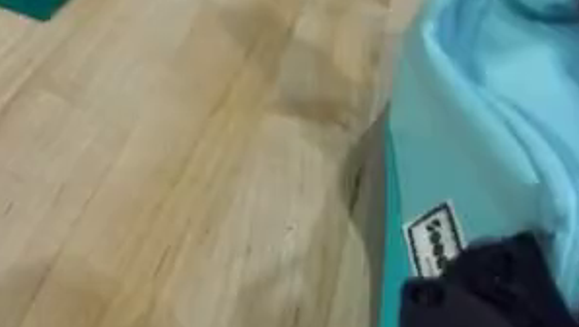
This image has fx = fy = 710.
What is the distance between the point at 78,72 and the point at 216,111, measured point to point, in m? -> 0.057 m.
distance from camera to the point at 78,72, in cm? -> 30.8 cm.
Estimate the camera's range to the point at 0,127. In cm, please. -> 27.8 cm.
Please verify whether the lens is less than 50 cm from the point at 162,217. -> Yep.
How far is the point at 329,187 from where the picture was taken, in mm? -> 289 mm.
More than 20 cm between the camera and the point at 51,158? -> Yep.
